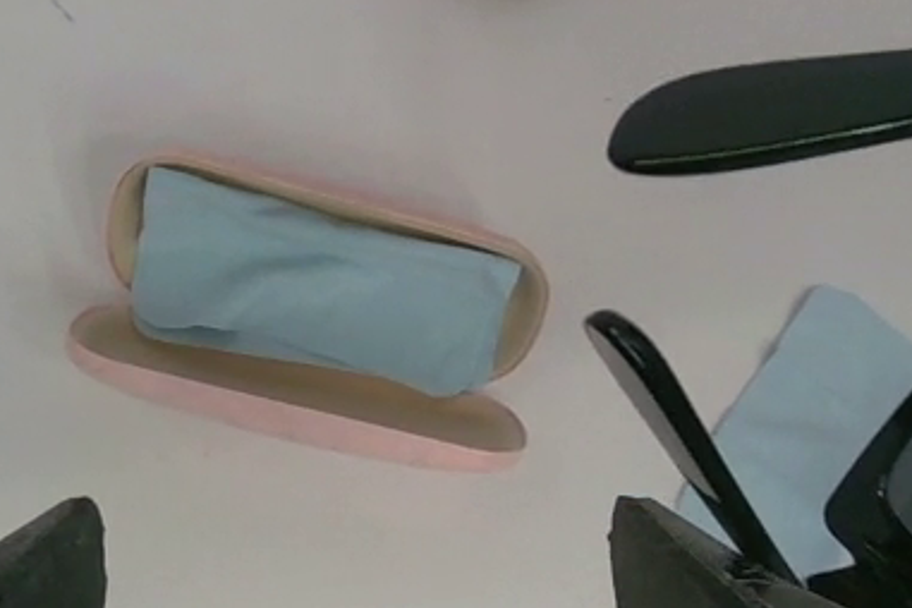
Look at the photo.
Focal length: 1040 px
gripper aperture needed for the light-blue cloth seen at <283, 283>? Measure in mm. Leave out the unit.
52
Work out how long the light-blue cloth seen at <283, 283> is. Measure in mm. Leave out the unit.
134
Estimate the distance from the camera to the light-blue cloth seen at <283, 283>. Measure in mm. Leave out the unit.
374
